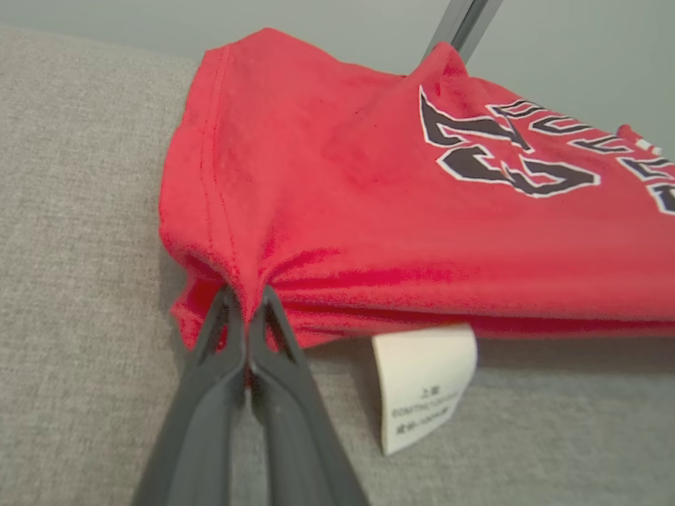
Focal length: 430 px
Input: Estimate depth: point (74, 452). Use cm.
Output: 8.5 centimetres
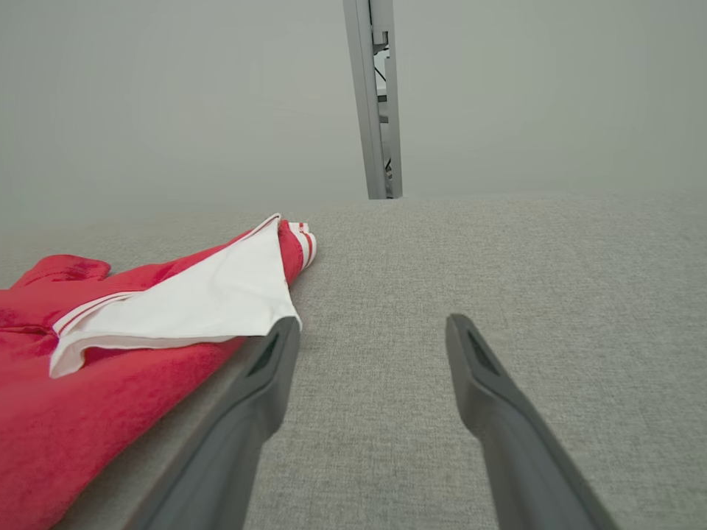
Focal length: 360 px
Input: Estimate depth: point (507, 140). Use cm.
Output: 61.4 centimetres
